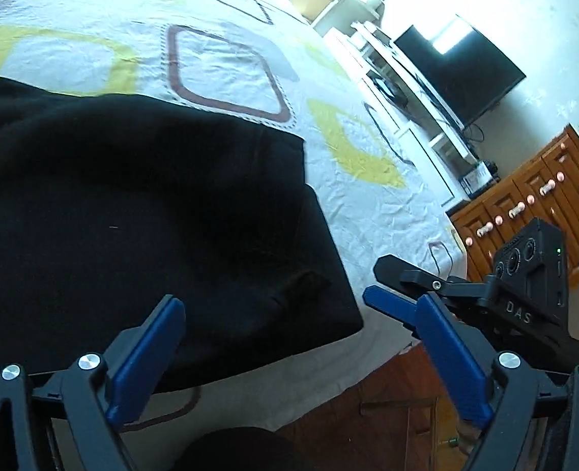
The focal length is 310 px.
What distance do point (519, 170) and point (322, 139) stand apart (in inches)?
46.75

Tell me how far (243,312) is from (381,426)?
1.051 meters

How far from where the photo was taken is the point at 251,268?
233 millimetres

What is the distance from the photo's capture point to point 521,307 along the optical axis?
0.127 meters

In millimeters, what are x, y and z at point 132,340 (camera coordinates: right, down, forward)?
(-47, 32, 82)

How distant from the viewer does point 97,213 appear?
193 mm

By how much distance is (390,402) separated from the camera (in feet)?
3.027

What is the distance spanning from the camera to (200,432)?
0.689 feet

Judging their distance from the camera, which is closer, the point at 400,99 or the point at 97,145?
the point at 97,145

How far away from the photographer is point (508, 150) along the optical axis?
148.1 centimetres

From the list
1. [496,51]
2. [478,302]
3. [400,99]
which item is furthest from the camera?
[400,99]

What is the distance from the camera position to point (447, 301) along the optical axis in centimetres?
15.2

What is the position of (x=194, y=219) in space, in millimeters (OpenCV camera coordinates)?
(-72, -12, 231)

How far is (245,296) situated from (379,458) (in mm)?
1050

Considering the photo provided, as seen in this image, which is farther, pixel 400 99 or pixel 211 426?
pixel 400 99

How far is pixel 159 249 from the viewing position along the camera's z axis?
20.8cm

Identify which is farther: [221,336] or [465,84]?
[465,84]

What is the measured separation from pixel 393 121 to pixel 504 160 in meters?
0.737

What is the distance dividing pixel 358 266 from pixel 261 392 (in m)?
0.191

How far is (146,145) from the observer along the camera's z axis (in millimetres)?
211

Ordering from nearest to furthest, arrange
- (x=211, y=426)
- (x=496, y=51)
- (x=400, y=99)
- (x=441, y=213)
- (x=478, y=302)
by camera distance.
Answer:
(x=478, y=302)
(x=211, y=426)
(x=441, y=213)
(x=496, y=51)
(x=400, y=99)

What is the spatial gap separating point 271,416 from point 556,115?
2.030 meters

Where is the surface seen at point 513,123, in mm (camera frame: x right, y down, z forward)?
(1342, -643, 1439)
